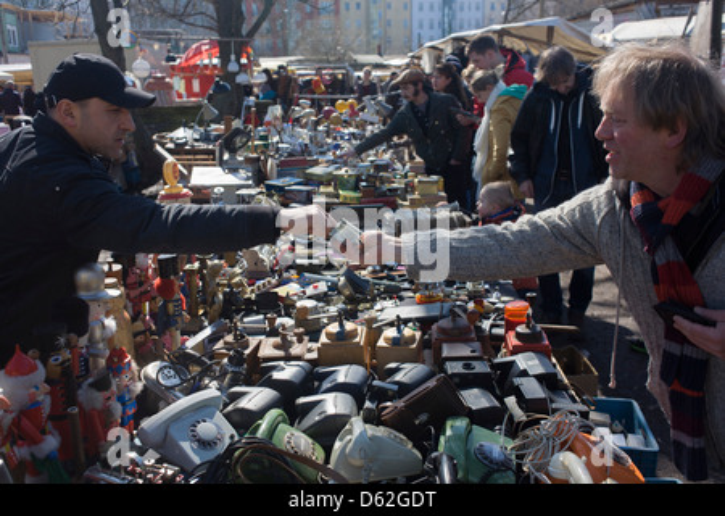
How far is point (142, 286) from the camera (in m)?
2.783
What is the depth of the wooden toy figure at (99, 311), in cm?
185.4
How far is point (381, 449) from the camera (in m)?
1.865
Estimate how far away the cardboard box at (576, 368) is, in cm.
317.4
